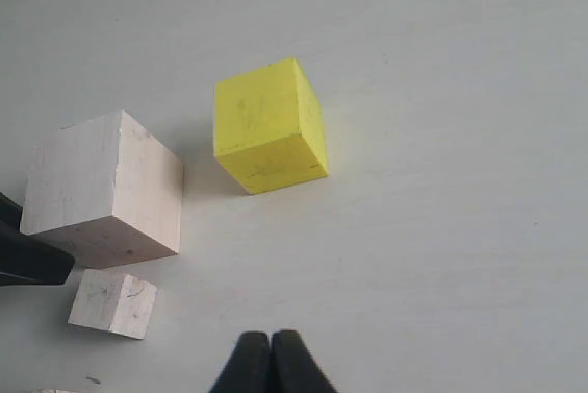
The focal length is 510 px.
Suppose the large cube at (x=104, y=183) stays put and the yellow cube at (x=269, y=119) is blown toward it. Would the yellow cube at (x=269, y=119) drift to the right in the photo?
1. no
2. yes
1. no
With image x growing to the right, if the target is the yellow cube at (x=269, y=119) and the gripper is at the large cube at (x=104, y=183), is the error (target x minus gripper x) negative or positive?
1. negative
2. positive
2. positive
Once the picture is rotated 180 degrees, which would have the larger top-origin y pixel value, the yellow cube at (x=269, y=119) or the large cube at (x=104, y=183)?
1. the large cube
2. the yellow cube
2. the yellow cube
